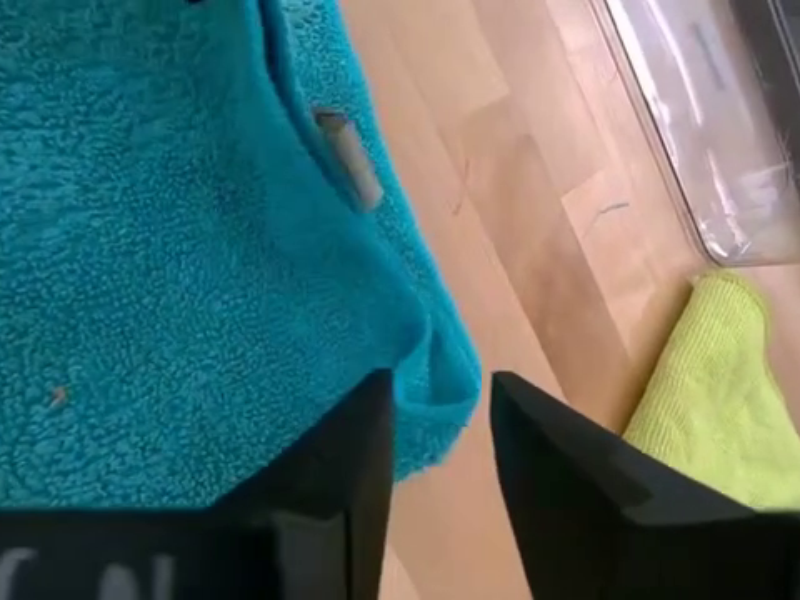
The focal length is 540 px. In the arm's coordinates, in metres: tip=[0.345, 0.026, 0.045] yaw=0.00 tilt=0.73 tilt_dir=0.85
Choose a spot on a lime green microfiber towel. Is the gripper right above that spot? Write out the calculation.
Lime green microfiber towel: at (710, 425)
Where the gripper would land: (352, 392)
Gap right in the image ≈ 0.183 m
Gap up in the image ≈ -0.014 m
Image right, in the arm's axes = (cos(yaw), sin(yaw)) = (cos(0.00), sin(0.00)) = (1.000, 0.000)
Image up, in the arm's axes = (-sin(yaw), cos(yaw)) = (0.000, 1.000)
Move = gap right · image right + gap up · image up = 0.183 · (1.000, 0.000) + (-0.014) · (0.000, 1.000) = (0.183, -0.014) m
Goal = tip + move = (0.345, 0.026) + (0.183, -0.014) = (0.528, 0.012) m
Distance to move = √(0.183² + (-0.014)²) = 0.184 m
Lined up (within 0.02 m)? 0.184 ≥ 0.02, so no
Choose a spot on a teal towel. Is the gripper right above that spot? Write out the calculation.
Teal towel: at (140, 292)
Where the gripper would land: (352, 392)
Gap right in the image ≈ -0.055 m
Gap up in the image ≈ 0.022 m
Image right, in the arm's axes = (cos(yaw), sin(yaw)) = (cos(0.00), sin(0.00)) = (1.000, 0.000)
Image up, in the arm's axes = (-sin(yaw), cos(yaw)) = (0.000, 1.000)
Move = gap right · image right + gap up · image up = -0.055 · (1.000, 0.000) + 0.022 · (0.000, 1.000) = (-0.055, 0.022) m
Goal = tip + move = (0.345, 0.026) + (-0.055, 0.022) = (0.290, 0.048) m
Distance to move = √((-0.055)² + 0.022²) = 0.059 m
Lined up (within 0.02 m)? 0.059 ≥ 0.02, so no
